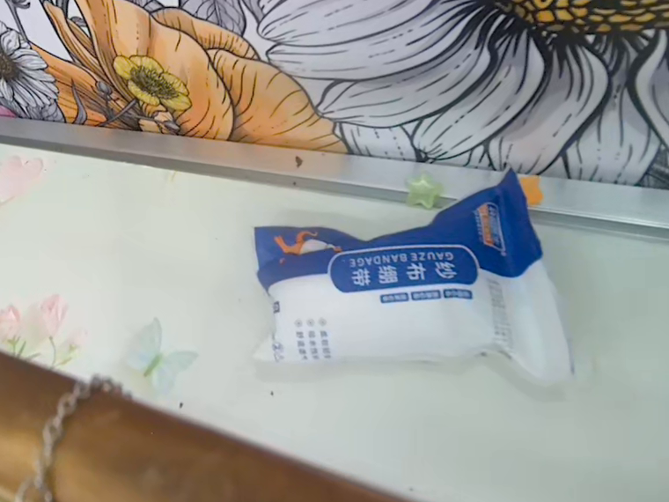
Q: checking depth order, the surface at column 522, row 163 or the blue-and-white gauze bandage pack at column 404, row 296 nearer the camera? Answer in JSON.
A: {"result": "blue-and-white gauze bandage pack at column 404, row 296"}
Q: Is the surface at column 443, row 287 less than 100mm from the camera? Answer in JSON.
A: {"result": false}
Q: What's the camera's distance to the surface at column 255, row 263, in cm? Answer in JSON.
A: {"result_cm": 37.5}
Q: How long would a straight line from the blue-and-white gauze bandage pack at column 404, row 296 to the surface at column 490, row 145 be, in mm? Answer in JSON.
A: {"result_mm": 114}
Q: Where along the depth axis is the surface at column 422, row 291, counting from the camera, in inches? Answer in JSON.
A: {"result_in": 12.4}
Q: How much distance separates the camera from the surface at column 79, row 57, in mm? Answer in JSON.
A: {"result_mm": 414}
